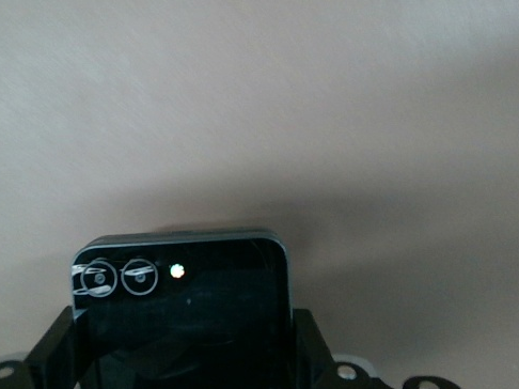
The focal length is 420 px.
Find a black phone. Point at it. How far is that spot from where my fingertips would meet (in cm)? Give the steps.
Where the fingertips would meet: pixel (187, 323), depth ~ 16.4 cm
Black phone: pixel (187, 309), depth ~ 12.9 cm
Ahead = object depth - fingertip depth = 12.9 - 16.4 = -3.5 cm
Right of the fingertips ~ 0.2 cm
Down from the fingertips ~ -1.8 cm
Total distance = sqrt(ahead**2 + right**2 + down**2) = sqrt((-3.5)**2 + 0.2**2 + (-1.8)**2) = 3.9 cm
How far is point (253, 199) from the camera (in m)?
0.196
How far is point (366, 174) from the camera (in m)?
0.199
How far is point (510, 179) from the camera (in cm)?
20.4
